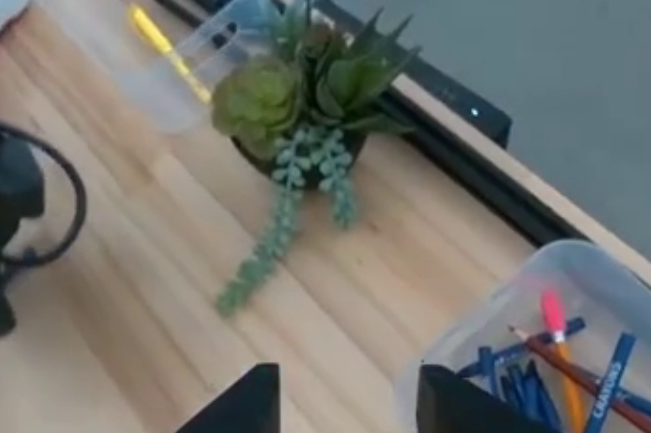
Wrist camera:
Operator: To line up with the blue pen at (609, 386), should the gripper head left or head right?
Robot: right
Operator: Looking at this image, would you say the brown pencil at (537, 346) sits within 20 centimetres of the gripper's fingertips in a direct line?
Robot: no
Operator: right or left: where does the brown pencil at (537, 346) have to go to get to the potted succulent at (294, 100)?
Robot: left
